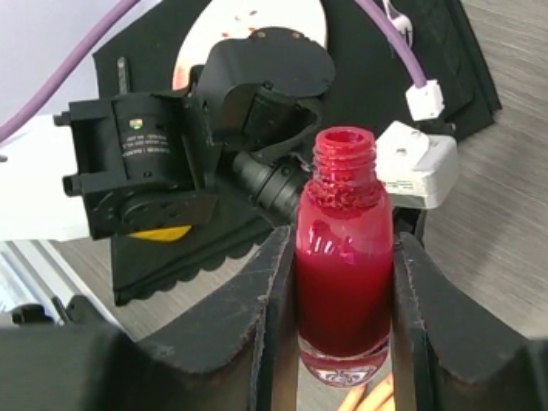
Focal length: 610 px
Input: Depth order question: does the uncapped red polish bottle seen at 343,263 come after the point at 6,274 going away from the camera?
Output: no
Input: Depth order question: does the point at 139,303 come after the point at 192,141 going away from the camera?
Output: yes
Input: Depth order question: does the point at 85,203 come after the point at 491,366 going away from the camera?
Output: yes
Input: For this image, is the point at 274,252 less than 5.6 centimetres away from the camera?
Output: no
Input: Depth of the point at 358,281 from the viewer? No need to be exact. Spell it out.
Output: twelve centimetres
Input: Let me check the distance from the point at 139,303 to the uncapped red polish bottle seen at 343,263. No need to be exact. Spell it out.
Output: sixty-one centimetres
